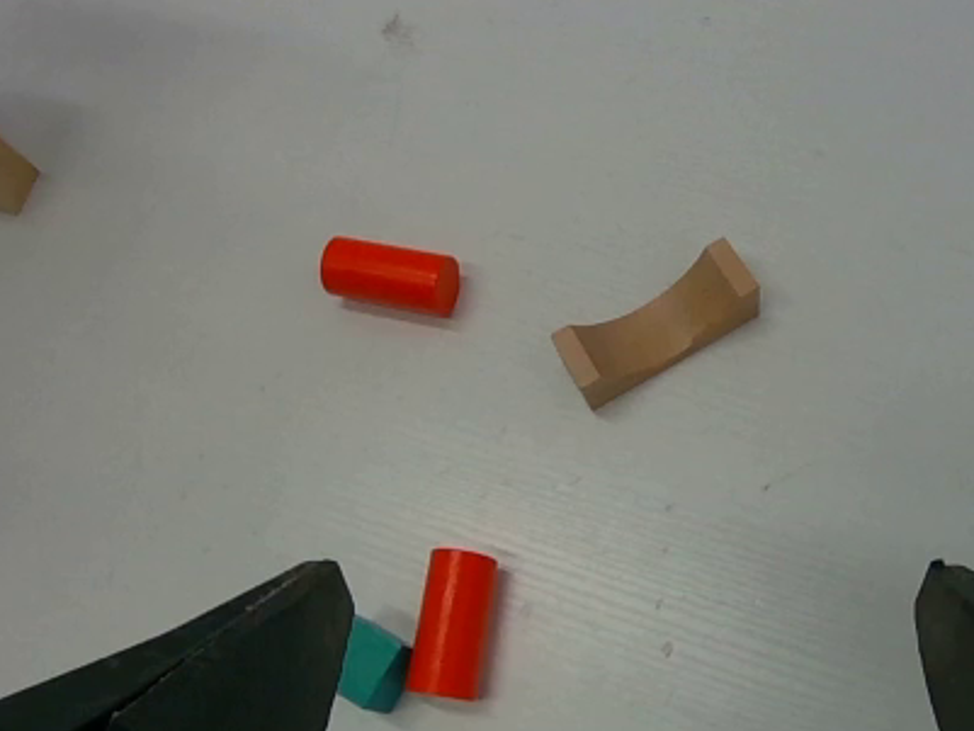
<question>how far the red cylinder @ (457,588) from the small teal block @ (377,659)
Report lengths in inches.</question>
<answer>1.4</answer>
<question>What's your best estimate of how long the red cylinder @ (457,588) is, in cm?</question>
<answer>4.9</answer>
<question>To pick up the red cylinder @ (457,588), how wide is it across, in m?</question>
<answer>0.022</answer>
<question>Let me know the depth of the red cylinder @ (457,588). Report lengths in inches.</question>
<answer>12.8</answer>
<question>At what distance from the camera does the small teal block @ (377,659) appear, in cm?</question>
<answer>32.0</answer>
